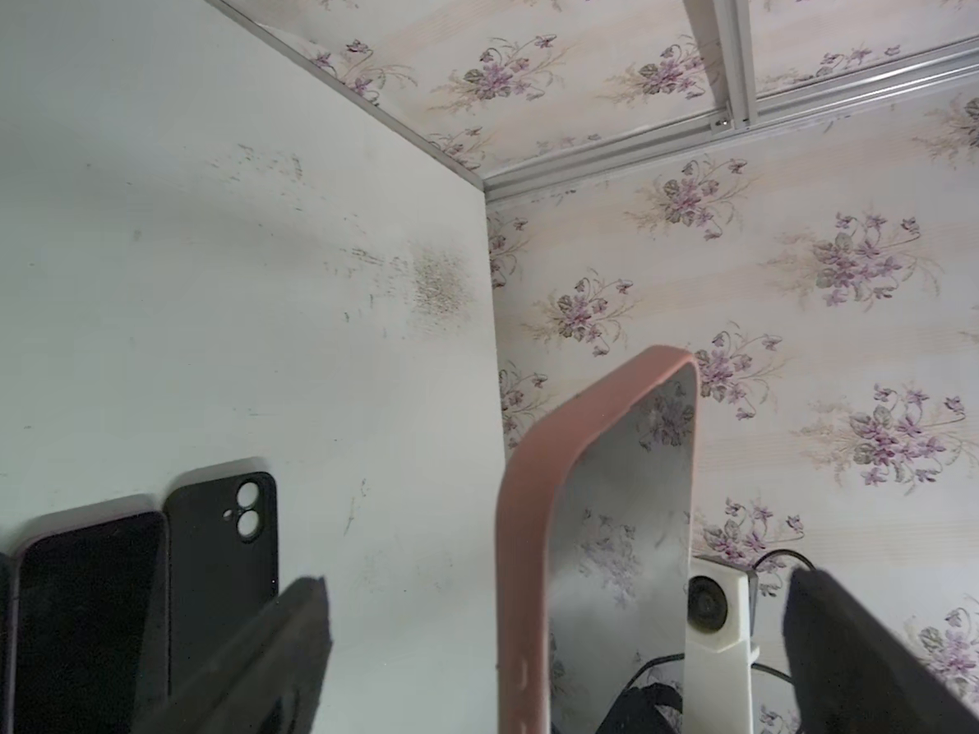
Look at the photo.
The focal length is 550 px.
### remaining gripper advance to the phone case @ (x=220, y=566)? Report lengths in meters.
0.183m

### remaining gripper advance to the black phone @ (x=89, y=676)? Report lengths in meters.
0.108m

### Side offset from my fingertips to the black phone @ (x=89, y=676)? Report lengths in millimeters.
245mm to the left

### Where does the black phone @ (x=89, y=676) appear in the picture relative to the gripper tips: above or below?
Below

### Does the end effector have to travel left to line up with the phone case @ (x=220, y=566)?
Yep

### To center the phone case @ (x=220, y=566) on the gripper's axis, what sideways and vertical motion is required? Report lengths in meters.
0.224m to the left; 0.227m down

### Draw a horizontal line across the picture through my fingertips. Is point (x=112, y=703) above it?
Nope

